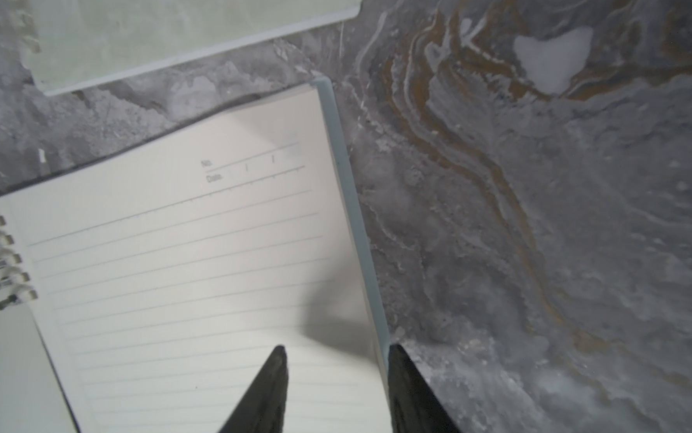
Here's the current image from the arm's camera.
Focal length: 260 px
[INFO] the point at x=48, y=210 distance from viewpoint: 12.9 cm
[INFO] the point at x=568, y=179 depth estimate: 8.9 cm
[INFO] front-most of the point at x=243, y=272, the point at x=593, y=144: the point at x=593, y=144
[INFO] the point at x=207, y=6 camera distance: 9.9 cm
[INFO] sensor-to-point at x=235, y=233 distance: 11.3 cm
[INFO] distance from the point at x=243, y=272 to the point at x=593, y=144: 13.7 cm
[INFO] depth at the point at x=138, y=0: 10.3 cm
